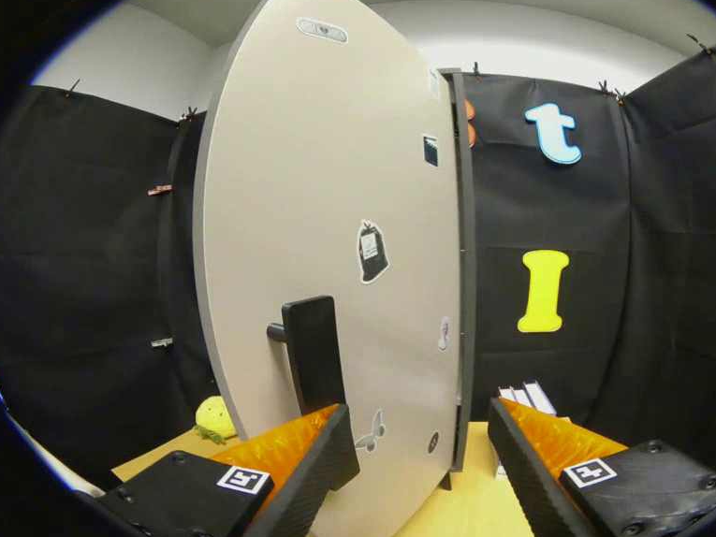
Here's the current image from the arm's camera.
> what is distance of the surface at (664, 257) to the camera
56.1 cm
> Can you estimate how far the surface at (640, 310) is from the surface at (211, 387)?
159.3 cm
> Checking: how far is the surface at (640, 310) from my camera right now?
64.8 cm
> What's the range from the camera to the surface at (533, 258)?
80.5 cm
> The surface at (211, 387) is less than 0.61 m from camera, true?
no
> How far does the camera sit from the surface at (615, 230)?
71.3 cm
